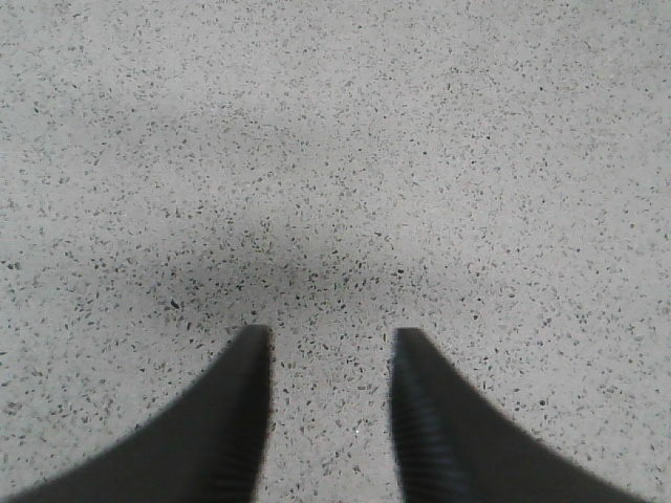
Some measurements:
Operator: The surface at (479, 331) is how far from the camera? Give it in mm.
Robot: 271
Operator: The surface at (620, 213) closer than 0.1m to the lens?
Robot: no
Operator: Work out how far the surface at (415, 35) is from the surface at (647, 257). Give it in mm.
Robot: 192
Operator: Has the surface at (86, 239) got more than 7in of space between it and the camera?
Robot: yes
